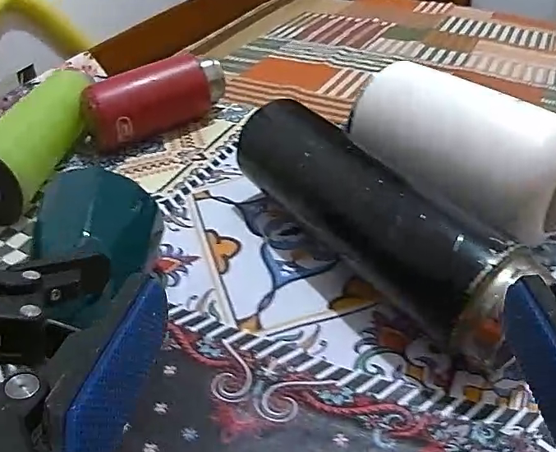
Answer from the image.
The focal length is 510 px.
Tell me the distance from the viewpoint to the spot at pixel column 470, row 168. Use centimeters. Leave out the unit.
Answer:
25.5
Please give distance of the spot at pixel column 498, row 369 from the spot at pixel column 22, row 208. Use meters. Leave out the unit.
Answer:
0.324
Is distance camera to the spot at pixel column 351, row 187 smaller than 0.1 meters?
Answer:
No
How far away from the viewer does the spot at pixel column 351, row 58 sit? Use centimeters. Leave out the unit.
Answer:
100.5
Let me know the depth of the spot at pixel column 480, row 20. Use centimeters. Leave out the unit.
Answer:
114.6
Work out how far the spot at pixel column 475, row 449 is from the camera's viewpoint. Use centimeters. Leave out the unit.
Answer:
19.5
